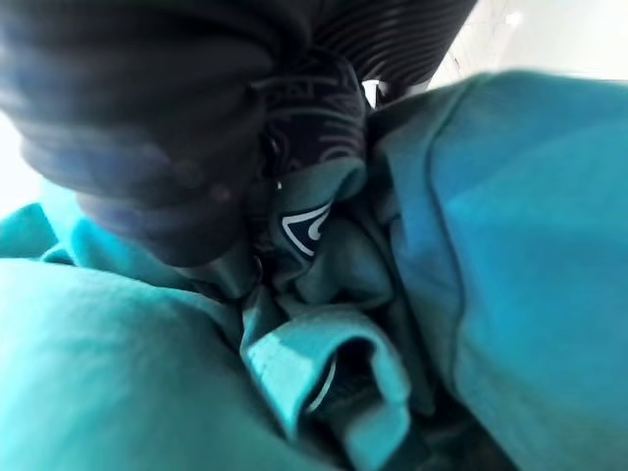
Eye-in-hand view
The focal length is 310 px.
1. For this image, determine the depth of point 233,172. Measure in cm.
Around 7.0 centimetres.
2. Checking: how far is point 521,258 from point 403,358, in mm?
Around 35 millimetres, point to point.
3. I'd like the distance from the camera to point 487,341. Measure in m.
It's roughly 0.066 metres from the lens.
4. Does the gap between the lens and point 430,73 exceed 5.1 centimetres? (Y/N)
Y.
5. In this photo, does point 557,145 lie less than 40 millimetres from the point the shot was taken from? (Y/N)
N.
